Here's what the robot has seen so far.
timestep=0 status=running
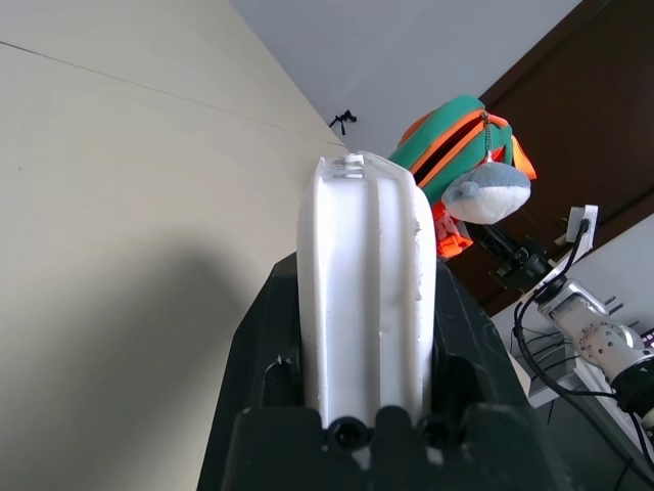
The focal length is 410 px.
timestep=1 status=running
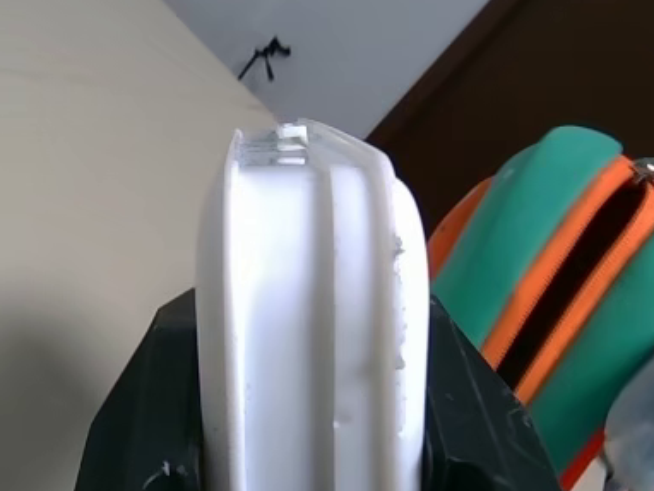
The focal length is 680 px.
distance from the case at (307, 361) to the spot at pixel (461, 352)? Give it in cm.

2.9

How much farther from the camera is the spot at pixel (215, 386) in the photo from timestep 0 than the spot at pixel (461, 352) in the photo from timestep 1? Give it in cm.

16.1

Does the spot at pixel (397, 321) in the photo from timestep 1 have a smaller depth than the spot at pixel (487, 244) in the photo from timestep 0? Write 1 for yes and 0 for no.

1

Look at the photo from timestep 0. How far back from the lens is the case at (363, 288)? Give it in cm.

8.3

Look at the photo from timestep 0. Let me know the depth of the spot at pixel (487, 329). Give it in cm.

8.7

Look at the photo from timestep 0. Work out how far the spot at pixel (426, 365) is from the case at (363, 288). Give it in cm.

2.0

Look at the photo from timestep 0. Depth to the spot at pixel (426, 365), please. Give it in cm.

8.2

